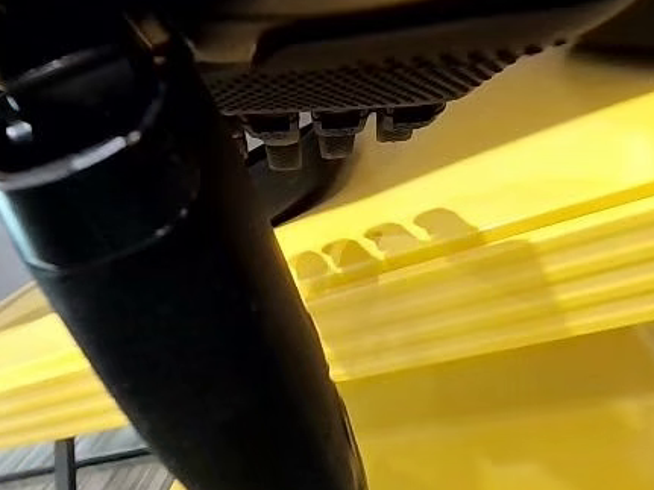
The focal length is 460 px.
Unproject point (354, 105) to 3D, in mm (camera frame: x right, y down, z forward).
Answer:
(5, -27, 90)

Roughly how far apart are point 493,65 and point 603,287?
127 mm

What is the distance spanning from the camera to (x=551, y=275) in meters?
0.173

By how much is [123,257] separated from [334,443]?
48mm

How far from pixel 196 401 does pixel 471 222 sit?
5.83 inches

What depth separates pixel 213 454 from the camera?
6.7 centimetres

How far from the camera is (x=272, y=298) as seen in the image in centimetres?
6.6

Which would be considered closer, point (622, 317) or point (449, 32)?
point (449, 32)

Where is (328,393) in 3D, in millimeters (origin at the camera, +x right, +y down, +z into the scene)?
(0, 26, 78)

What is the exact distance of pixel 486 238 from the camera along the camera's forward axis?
0.179 meters

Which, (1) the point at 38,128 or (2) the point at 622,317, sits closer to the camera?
(1) the point at 38,128

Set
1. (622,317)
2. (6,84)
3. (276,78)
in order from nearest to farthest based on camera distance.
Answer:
(6,84) < (276,78) < (622,317)

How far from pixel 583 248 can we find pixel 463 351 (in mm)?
59

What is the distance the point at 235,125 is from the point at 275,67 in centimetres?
4.6

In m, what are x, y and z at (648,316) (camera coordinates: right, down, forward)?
(0.114, 0.026, 0.169)

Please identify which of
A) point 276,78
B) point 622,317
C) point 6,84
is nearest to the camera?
point 6,84

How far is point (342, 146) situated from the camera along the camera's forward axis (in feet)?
0.505

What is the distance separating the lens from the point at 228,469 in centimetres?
6.8

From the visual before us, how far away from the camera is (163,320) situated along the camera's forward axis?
6.0 cm

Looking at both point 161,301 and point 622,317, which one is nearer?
point 161,301

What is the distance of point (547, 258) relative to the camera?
171mm

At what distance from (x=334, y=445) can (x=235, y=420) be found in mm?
21

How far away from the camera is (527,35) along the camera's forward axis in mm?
65
